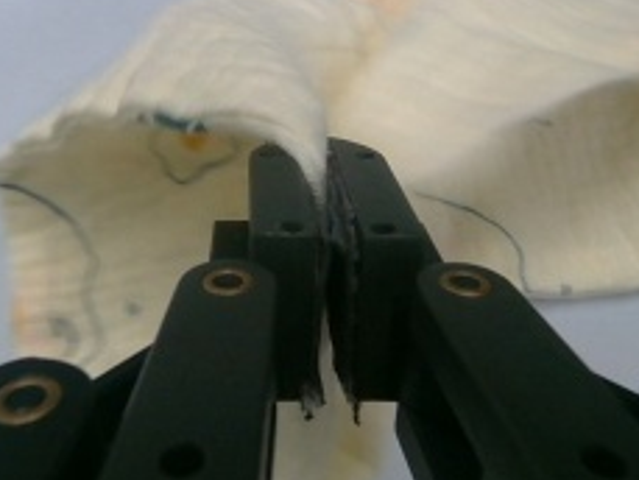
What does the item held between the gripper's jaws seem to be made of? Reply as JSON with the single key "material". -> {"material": "fabric"}
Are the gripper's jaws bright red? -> No, the gripper's jaws are black.
checking depth order, the spot at x=366, y=196 or the spot at x=149, y=9 nearer the camera? -> spot at x=366, y=196
please estimate depth for the spot at x=380, y=79
(in inches) Number only. -> 6.8
Find the distance between the cloth at pixel x=514, y=107 and the camera. (in inches) Number only. -> 6.9
What's the as-the-crow-flies distance from the spot at x=592, y=48 to the cloth at pixel x=514, y=107? (in inches) Number only. -> 1.3
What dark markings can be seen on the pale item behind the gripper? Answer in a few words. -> Thin, curvy dark lines
